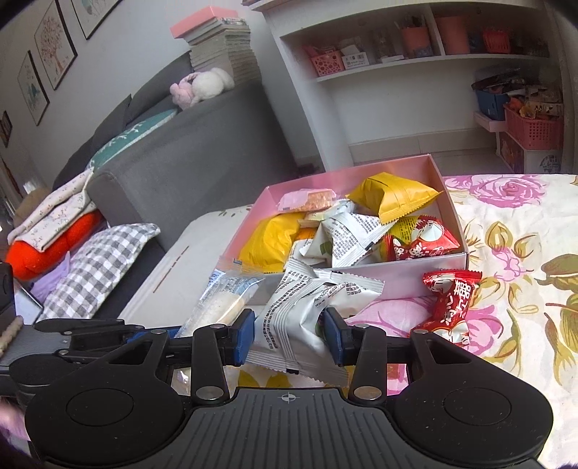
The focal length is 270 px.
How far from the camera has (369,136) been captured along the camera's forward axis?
1111 millimetres

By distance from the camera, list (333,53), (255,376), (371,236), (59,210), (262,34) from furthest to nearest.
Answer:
(262,34)
(333,53)
(59,210)
(371,236)
(255,376)

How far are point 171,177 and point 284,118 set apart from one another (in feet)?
2.288

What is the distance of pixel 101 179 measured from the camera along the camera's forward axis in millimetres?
482

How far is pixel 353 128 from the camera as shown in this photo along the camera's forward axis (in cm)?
110.4

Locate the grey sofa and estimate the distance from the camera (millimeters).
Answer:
(188, 144), 642 millimeters

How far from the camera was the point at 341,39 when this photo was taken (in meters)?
0.759

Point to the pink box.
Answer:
[439, 184]

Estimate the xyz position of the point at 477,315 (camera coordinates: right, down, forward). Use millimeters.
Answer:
(154, 54, 177)

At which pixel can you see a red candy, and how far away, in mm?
[448, 307], 168 mm

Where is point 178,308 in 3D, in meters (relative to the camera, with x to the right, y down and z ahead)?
(-0.149, 0.080, 0.337)

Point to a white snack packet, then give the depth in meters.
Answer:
(300, 310), 0.128 meters

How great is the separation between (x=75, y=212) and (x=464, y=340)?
74.1cm

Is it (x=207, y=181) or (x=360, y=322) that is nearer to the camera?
(x=360, y=322)

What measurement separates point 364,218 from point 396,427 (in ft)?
0.715

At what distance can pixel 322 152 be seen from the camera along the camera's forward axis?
81.4 cm

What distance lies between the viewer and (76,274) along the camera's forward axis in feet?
1.312

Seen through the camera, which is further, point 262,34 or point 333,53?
point 262,34

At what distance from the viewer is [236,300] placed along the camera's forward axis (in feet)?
0.565

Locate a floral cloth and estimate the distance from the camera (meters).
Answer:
[513, 224], 0.222 meters

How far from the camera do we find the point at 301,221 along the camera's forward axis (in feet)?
1.084

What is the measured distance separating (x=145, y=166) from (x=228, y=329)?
0.570m
